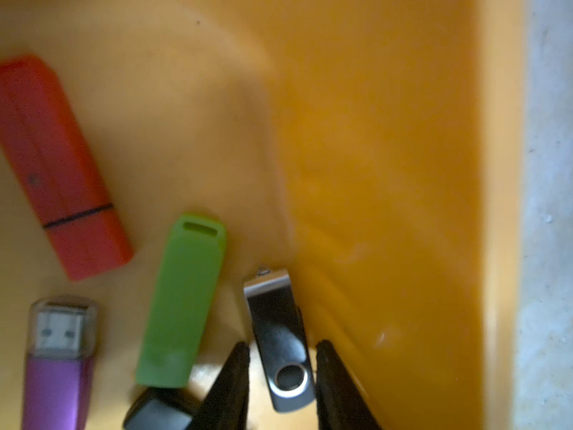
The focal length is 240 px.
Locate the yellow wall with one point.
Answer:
(382, 148)

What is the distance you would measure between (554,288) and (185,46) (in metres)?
0.196

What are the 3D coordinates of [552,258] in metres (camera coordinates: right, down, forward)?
(0.135, 0.020, 0.119)

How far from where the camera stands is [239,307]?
0.298 feet

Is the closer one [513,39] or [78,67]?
[78,67]

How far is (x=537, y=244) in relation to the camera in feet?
0.379

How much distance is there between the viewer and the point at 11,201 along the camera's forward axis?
0.229 feet

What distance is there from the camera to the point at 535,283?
0.120 m

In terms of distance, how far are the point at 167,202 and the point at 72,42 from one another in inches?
1.80

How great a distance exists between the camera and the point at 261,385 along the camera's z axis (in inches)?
3.91

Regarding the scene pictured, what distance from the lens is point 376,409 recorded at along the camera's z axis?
0.100m

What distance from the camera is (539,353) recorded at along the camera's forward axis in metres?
0.131

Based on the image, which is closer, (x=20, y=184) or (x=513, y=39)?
(x=20, y=184)

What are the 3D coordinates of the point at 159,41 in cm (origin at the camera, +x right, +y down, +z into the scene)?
(-3.6, -4.6, 6.9)

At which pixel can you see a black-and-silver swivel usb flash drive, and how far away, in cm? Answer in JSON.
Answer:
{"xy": [277, 327], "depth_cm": 8.8}

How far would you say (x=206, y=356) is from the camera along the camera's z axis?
3.62 inches

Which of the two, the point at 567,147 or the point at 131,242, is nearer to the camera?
the point at 131,242

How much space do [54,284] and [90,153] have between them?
0.041m

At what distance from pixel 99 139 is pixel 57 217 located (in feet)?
0.077
